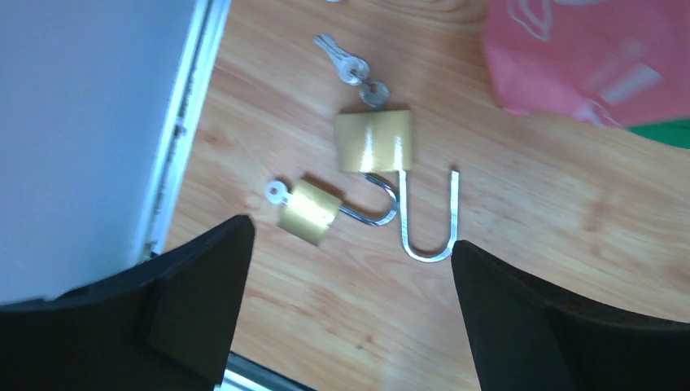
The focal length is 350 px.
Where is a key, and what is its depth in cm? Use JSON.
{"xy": [351, 65], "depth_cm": 25.8}
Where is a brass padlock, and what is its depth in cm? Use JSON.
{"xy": [312, 205], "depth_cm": 28.3}
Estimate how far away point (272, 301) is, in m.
0.338
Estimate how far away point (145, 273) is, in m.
0.082
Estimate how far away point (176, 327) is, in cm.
8.2
